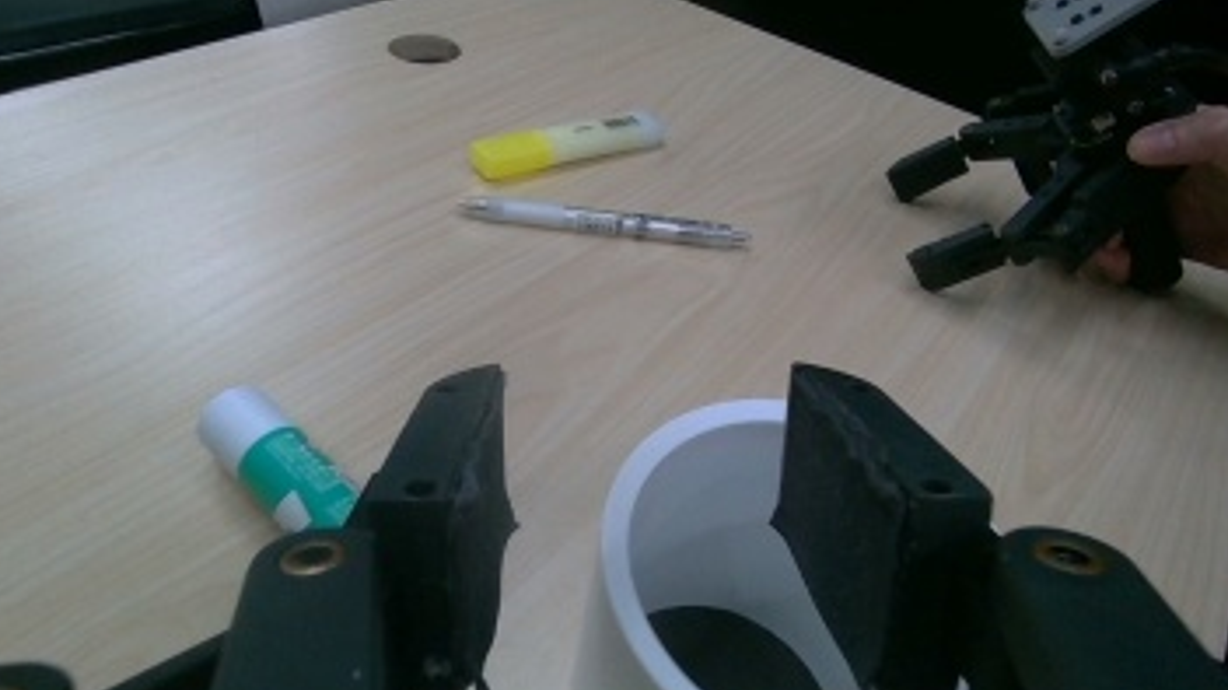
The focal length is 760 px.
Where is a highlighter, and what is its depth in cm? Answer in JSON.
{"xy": [519, 152], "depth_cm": 40.4}
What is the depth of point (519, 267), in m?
0.358
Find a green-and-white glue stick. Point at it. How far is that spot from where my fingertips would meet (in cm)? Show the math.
Where the fingertips would meet: pixel (643, 422), depth ≈ 11.2 cm
Green-and-white glue stick: pixel (299, 485), depth ≈ 23.1 cm
Forward = object depth − fingertip depth = 23.1 − 11.2 = 11.9 cm
Right of the fingertips ≈ -9.4 cm
Down from the fingertips ≈ 2.6 cm
Total distance = √(forward² + right² + down²) = √(11.9² + (-9.4)² + 2.6²) = 15.4 cm
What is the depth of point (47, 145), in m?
0.386
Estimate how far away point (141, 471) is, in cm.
25.7
